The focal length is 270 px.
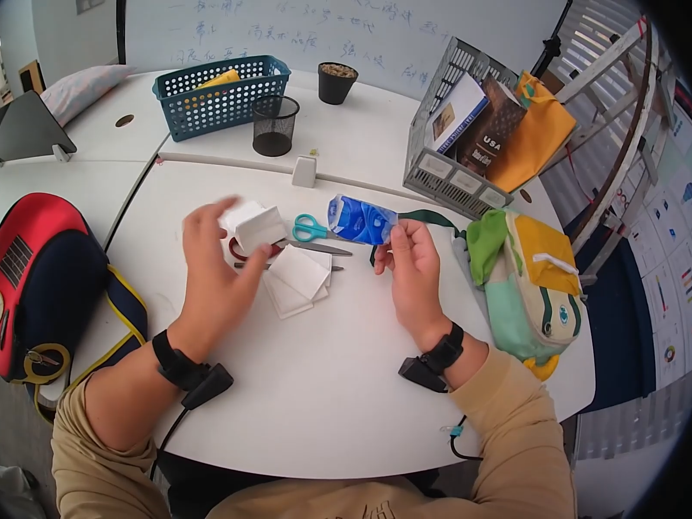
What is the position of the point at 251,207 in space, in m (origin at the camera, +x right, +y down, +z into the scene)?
(-0.157, -0.087, 0.418)

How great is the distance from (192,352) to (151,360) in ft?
0.158

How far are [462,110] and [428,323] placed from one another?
40.1 cm

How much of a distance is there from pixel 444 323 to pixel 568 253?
0.374 meters

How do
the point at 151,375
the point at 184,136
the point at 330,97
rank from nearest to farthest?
the point at 151,375 → the point at 184,136 → the point at 330,97

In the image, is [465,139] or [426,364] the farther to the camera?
[465,139]

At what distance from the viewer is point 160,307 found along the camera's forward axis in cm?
30.9

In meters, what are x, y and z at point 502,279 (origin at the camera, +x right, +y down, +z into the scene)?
(0.303, 0.039, 0.445)

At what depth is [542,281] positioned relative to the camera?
0.384 metres

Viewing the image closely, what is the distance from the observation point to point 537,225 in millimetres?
428

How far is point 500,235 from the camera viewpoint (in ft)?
1.432

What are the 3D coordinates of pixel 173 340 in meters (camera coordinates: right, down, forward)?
(-0.181, 0.089, 0.229)

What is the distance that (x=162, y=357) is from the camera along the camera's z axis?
0.708 ft

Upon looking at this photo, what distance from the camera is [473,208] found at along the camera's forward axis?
54.2 cm

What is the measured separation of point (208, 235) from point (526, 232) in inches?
20.84

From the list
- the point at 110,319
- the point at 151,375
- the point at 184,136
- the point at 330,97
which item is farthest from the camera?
the point at 330,97

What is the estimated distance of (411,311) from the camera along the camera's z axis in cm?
33.3

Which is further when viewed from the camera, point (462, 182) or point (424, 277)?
point (462, 182)

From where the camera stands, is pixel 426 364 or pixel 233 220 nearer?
pixel 426 364

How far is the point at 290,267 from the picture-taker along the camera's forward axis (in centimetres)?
36.2

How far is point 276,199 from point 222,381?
31.0 cm

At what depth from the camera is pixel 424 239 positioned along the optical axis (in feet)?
1.159

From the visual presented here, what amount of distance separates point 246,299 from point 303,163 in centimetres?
27.5
